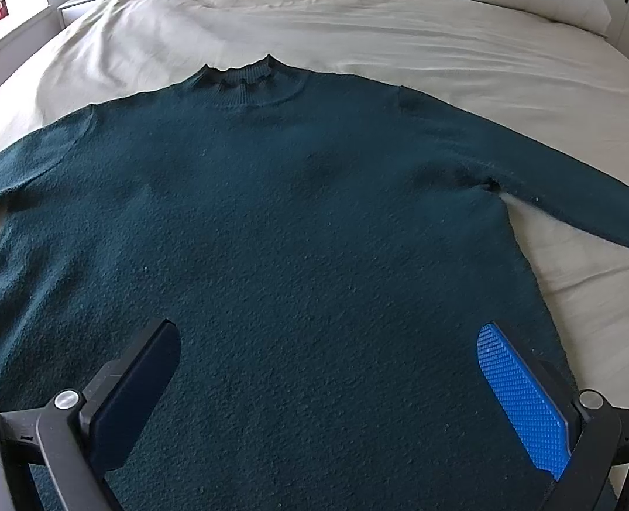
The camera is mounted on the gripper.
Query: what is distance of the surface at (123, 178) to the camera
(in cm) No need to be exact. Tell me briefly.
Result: Looking through the camera, the surface at (123, 178) is about 29cm away.
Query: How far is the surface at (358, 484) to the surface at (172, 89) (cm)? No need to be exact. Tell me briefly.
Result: Between the surface at (358, 484) and the surface at (172, 89), the distance is 44cm.
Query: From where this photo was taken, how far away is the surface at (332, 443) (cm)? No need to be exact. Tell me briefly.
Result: In this image, the depth of the surface at (332, 443) is roughly 18cm.
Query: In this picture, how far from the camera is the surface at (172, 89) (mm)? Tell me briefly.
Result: The surface at (172, 89) has a depth from the camera of 384mm.
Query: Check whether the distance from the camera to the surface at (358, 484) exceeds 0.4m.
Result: No.
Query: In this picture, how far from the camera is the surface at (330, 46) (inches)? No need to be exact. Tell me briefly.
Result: Along the camera's viewing axis, the surface at (330, 46) is 20in out.
